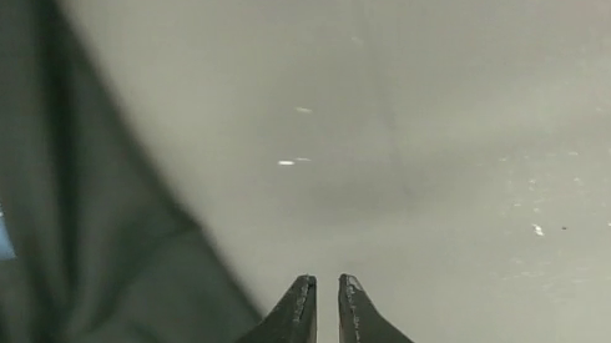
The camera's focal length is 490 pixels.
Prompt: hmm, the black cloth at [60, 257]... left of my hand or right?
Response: Left for the black cloth at [60, 257].

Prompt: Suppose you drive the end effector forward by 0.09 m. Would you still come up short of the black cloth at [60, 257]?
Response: No

